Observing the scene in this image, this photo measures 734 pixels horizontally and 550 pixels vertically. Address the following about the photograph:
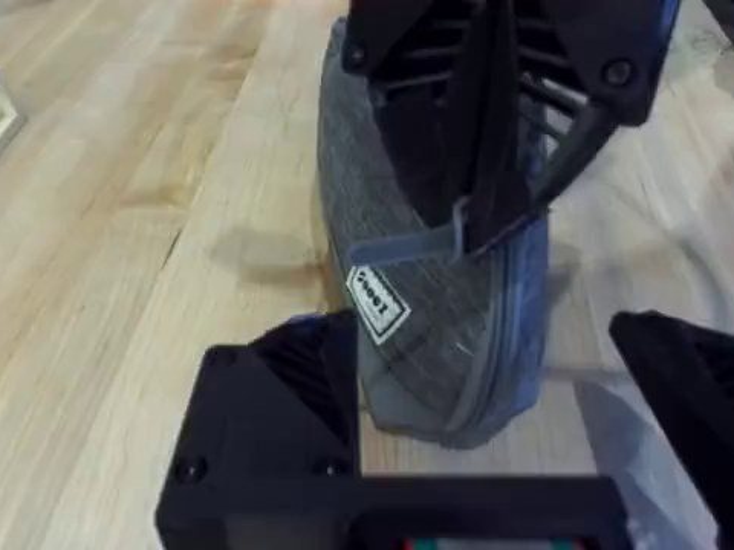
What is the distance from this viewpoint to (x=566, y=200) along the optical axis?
0.330m

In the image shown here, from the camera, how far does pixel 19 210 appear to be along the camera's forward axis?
0.347 m

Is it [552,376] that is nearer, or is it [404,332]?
[404,332]

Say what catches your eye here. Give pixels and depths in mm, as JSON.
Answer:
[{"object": "small white label", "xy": [378, 300], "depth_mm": 220}]

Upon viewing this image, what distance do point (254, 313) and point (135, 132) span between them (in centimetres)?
19.9

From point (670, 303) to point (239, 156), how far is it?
0.271 meters

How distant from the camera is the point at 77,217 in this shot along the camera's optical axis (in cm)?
33.9

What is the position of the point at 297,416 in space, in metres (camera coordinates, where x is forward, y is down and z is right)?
(0.137, 0.035, -0.017)

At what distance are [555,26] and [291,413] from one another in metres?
0.115

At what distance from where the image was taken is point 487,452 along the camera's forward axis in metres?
0.231

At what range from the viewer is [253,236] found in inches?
12.67

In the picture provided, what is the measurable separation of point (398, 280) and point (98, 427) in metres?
0.151

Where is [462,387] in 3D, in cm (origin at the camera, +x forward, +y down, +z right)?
(19.9, 4.0, 3.4)

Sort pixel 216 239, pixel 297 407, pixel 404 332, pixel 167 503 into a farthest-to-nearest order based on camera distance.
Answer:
pixel 216 239 > pixel 404 332 > pixel 297 407 > pixel 167 503

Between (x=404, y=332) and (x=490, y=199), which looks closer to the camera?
(x=490, y=199)

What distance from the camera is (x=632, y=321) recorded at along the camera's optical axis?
0.624 feet

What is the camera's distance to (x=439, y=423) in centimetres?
21.4

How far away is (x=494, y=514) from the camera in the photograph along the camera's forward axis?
0.333 ft
